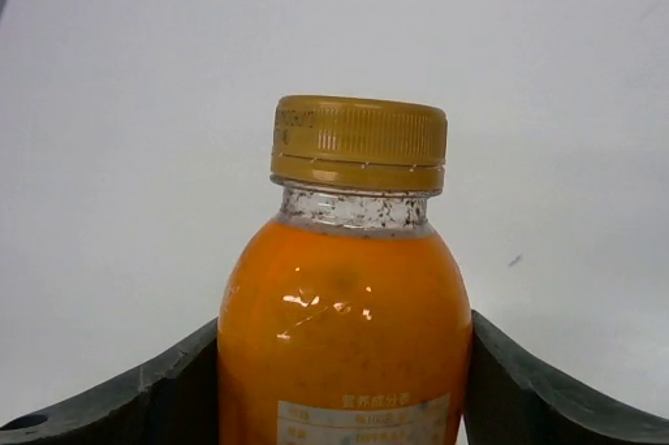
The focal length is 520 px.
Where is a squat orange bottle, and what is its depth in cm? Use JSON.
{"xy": [345, 385], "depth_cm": 9.9}
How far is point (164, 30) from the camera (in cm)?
48.1
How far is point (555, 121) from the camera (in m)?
0.350
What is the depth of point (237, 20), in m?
0.457
